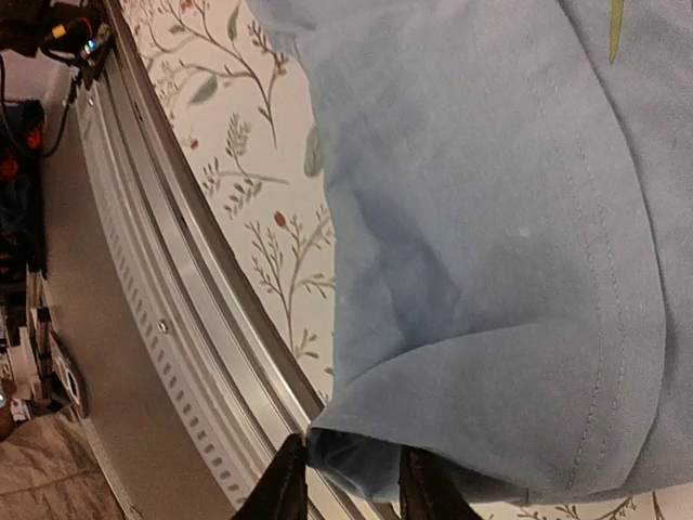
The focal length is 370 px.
> Is the metal rail @ [164, 325] inside a full-height crop that spans from the image's left edge to the gripper?
yes
> If you pull the metal rail @ [164, 325] toward the centre of the photo, on which side of it are you, left or right?
right
